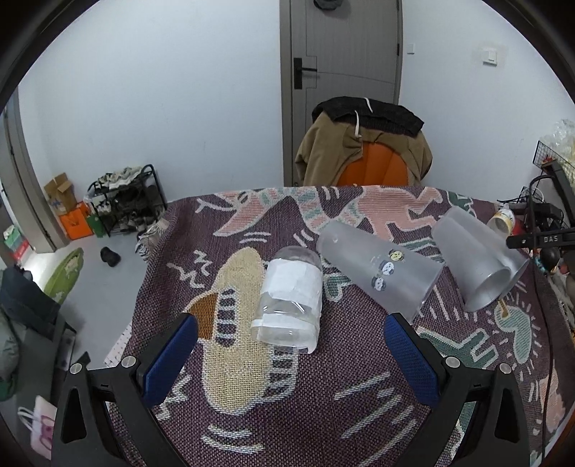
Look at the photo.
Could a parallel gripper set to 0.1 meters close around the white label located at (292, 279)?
yes
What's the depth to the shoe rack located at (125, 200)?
about 134.1 centimeters
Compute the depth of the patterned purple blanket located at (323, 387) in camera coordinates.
about 18.6 centimeters
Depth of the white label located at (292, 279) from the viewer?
about 20.7 centimeters
